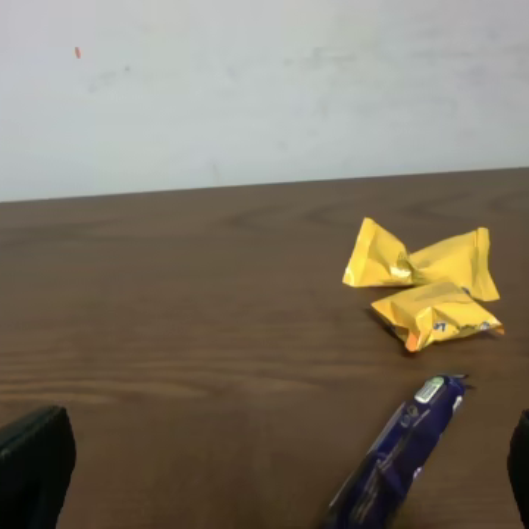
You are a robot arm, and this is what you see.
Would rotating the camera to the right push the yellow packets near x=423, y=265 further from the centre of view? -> no
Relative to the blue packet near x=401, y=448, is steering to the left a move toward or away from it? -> away from
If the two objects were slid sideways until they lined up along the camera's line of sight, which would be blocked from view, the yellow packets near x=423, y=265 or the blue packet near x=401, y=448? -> the yellow packets
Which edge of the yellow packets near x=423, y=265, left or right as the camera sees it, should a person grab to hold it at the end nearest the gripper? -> left
